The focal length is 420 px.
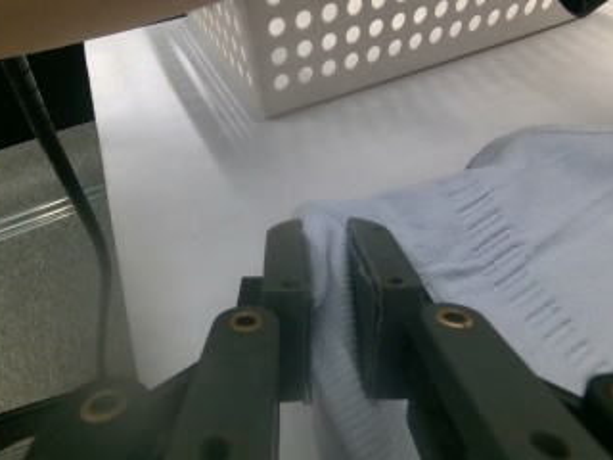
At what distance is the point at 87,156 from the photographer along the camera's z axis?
1.348 metres

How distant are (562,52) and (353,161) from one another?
0.176 m

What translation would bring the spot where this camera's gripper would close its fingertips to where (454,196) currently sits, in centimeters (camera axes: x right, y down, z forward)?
(6.0, -2.1, 7.0)

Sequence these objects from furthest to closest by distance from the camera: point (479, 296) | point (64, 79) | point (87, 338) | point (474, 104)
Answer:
1. point (64, 79)
2. point (87, 338)
3. point (474, 104)
4. point (479, 296)

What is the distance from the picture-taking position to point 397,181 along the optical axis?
213 millimetres

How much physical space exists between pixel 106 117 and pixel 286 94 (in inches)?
4.83

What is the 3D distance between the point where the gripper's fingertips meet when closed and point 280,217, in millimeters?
91

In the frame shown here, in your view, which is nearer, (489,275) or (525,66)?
(489,275)

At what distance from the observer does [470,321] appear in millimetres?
72

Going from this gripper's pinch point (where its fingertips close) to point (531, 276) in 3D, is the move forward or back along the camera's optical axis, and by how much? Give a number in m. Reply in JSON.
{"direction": "forward", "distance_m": 0.052}

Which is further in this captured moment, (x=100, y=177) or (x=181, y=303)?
(x=100, y=177)

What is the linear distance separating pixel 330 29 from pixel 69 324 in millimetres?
996

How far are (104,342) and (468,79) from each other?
3.086 feet

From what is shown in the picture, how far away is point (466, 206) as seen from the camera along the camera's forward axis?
18.1 centimetres

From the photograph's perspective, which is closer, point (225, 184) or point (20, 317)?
point (225, 184)

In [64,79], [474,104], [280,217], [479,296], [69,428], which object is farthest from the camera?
[64,79]

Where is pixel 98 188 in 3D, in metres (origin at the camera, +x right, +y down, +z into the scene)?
(-0.643, -0.127, 1.253)

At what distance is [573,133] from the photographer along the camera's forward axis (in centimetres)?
20.6

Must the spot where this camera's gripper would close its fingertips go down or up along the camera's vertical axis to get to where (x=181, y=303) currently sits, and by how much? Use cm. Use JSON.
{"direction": "down", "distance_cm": 2.5}

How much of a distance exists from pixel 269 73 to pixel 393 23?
0.259 ft

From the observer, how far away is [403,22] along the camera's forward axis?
0.243 meters

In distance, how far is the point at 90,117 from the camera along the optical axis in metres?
1.311

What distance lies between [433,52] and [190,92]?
163 mm

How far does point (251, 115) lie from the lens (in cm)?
25.8

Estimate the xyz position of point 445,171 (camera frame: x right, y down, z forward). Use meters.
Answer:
(0.070, -0.030, 0.215)

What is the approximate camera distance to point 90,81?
303 millimetres

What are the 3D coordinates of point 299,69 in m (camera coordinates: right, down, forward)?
(-0.004, -0.091, 0.236)
